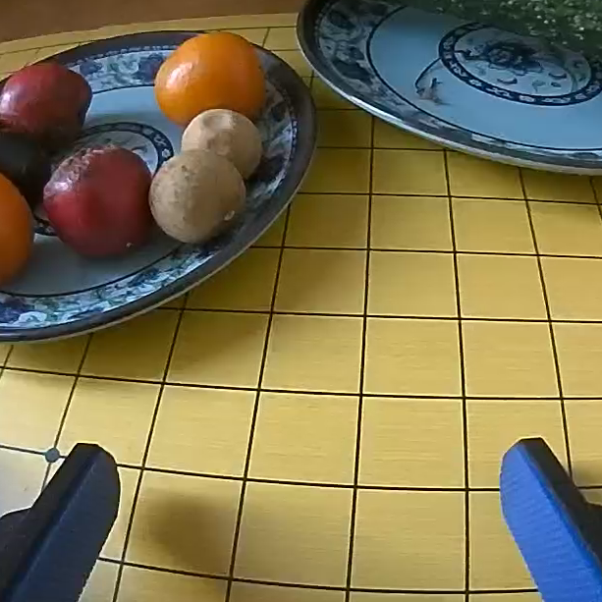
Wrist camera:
1. If I exchange the positions of the wrinkled red apple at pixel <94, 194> and the small brown fruit at pixel <198, 191>, which way does the small brown fruit at pixel <198, 191> travel in this photo, right or left?
left
2. Rotate the picture so its left edge becomes the top. Is the wrinkled red apple now above or below the small brown fruit at pixel <198, 191>?
above
